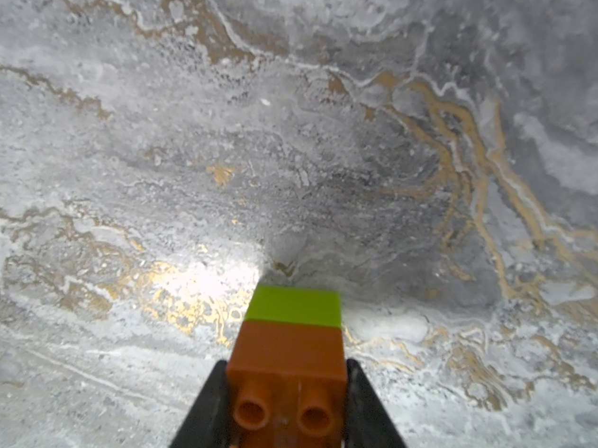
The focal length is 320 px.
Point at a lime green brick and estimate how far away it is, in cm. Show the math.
Location: (276, 303)
Opposite edges: (250, 301), (340, 309)
Size in pixels = √((340 − 250)² + (309 − 301)²) = 90 px
Actual size ≈ 3.1 cm
Depth = focal length × actual size / size in pixels = 320 × 3.1 / 90 = 11.0 cm
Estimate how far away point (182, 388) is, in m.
0.14
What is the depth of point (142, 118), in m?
0.11
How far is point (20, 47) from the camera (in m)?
0.11
